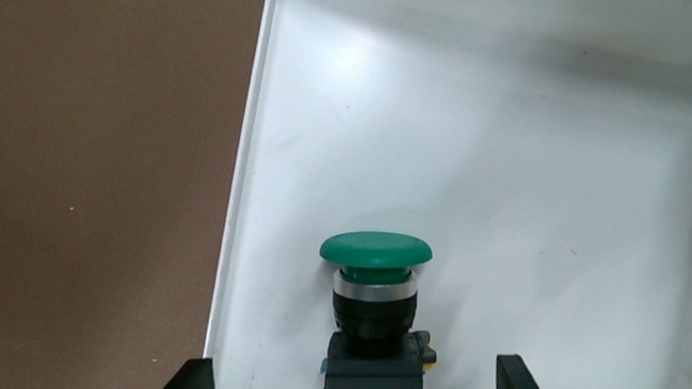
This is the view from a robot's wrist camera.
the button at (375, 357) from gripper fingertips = 0.9 centimetres
